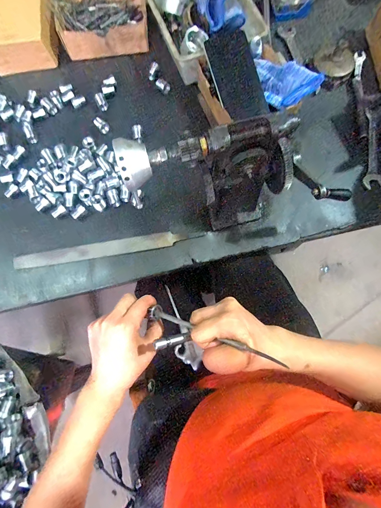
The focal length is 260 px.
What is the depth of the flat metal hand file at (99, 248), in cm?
41.5
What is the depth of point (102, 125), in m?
0.467
